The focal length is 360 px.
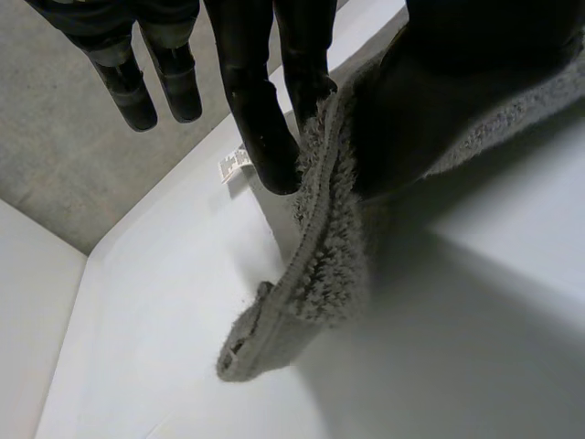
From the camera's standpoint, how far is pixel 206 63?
2.096 feet

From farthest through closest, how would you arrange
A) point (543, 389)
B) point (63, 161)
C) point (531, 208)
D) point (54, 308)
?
point (63, 161) → point (54, 308) → point (531, 208) → point (543, 389)

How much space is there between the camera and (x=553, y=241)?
0.126 meters

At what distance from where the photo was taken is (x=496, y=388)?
109 mm

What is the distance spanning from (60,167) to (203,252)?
1.449 ft

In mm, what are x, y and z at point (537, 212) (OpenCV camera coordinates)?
(94, -4, 137)

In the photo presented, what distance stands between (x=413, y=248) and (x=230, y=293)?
0.141m

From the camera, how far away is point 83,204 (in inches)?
25.50

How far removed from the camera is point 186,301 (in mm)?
290

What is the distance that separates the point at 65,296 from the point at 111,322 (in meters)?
0.207

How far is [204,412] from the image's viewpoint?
0.191 meters

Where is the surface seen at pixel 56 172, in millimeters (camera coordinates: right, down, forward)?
(-409, -87, 614)

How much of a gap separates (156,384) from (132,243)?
0.308 metres

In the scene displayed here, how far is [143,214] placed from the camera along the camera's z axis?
0.581 metres

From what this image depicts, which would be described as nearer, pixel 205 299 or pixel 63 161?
pixel 205 299

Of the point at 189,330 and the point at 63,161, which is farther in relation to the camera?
the point at 63,161

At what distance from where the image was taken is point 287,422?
15.0 centimetres

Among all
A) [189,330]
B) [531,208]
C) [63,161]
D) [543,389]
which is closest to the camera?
[543,389]

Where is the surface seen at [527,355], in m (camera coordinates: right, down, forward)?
(0.072, 0.041, 0.110)

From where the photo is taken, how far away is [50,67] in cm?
56.1

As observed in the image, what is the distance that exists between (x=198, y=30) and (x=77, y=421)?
1.939 feet

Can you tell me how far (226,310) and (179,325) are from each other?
0.052 metres
